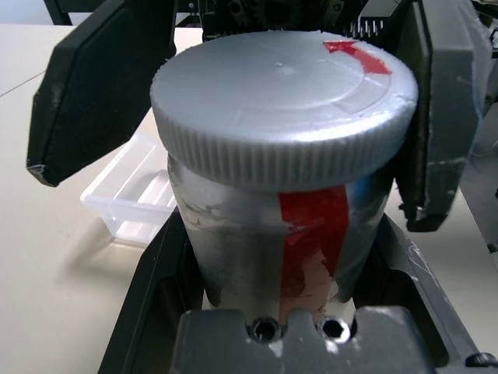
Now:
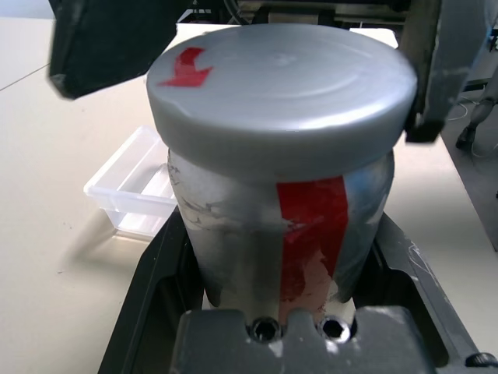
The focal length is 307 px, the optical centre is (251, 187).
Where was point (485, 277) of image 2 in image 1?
[480, 281]
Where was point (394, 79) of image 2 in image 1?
moved
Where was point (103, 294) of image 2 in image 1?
[101, 302]
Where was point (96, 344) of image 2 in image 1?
[94, 353]
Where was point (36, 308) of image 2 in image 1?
[35, 317]
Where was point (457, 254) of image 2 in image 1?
[453, 258]
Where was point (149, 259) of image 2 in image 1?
on the gripper
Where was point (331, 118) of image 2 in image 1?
moved
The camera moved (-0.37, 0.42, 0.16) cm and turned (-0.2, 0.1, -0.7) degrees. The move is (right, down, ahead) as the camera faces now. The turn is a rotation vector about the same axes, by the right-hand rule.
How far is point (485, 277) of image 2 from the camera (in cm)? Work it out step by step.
Same point in image 1: (480, 281)
Lens distortion: small
Corrected for the turn = (480, 281) rotated by (0.2, -0.1, 0.7) degrees = (478, 282)
Shift in x = 478 - 485 = -7 px, too small to triangulate
Estimated depth ≈ 20.3 cm
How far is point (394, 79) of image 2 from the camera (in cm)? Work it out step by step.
Same point in image 1: it moved, so can't triangulate
Estimated depth ≈ 6.0 cm
